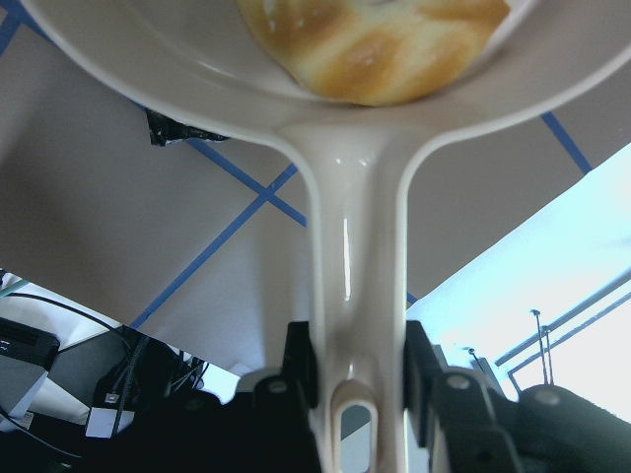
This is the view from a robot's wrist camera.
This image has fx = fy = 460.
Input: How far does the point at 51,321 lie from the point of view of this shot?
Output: Somewhere near 59.4 cm.
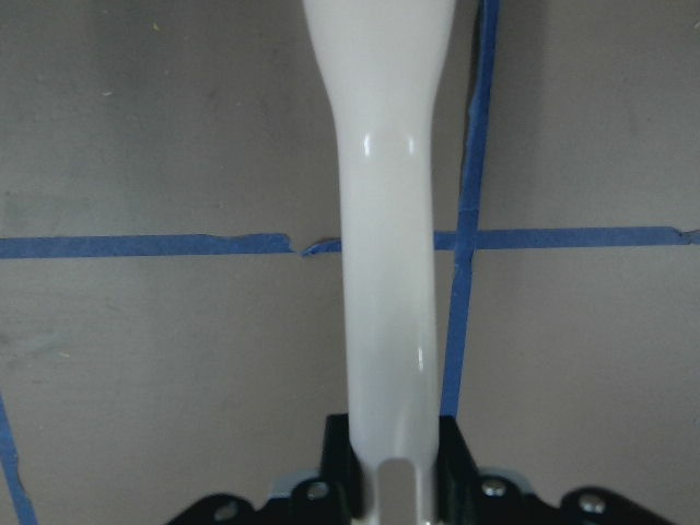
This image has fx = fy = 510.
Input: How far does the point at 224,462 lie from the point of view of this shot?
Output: Somewhere near 28.2 cm.
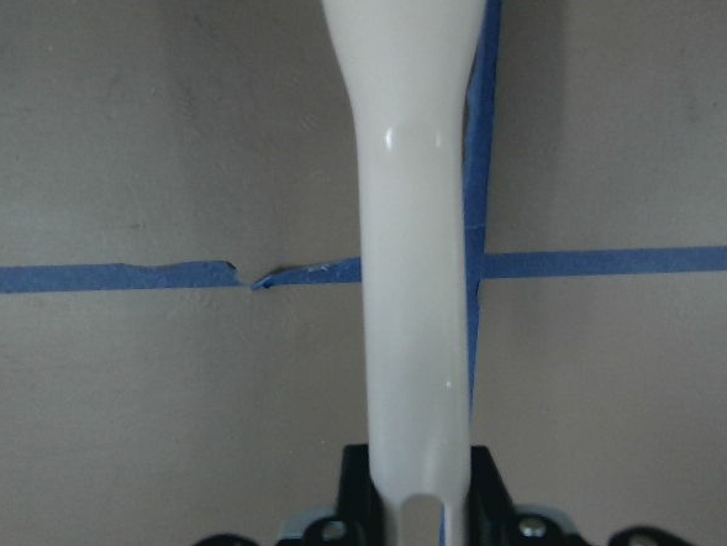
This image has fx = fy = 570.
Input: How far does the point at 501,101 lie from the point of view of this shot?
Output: Somewhere near 18.2 cm.
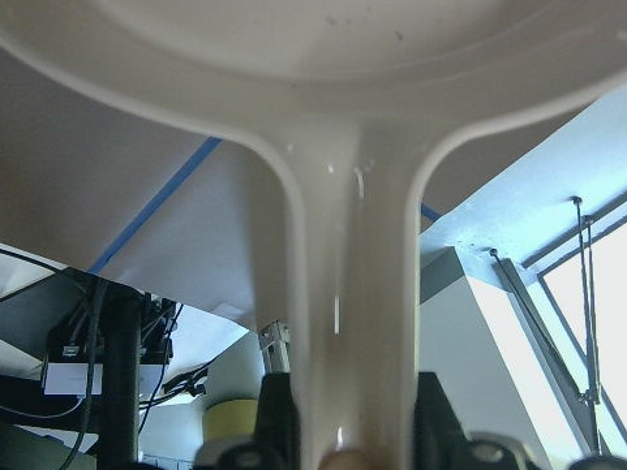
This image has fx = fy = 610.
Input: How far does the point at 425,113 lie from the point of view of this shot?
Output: Somewhere near 15.0 cm.
